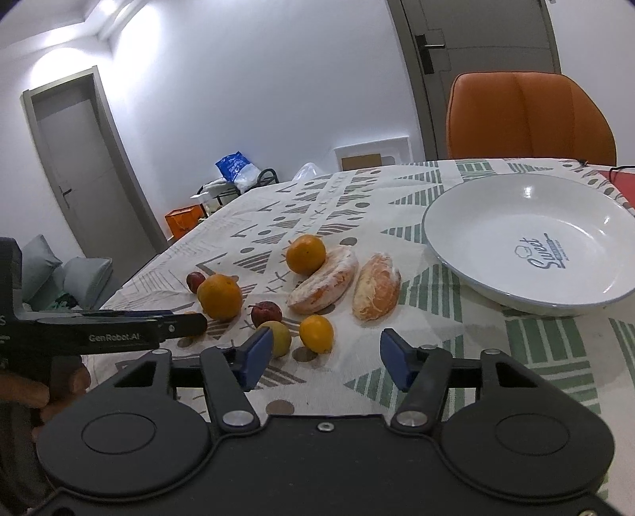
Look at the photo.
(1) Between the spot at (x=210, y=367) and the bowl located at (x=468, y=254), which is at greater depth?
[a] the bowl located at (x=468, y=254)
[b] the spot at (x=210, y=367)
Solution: [a] the bowl located at (x=468, y=254)
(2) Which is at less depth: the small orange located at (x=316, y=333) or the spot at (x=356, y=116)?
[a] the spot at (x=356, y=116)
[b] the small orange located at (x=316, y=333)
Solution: [b] the small orange located at (x=316, y=333)
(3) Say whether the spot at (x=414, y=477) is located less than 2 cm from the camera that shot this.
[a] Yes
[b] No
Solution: [b] No
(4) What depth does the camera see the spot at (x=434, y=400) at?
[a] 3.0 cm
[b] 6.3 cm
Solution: [b] 6.3 cm
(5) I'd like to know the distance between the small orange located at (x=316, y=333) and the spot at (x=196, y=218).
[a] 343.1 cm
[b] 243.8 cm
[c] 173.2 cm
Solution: [b] 243.8 cm
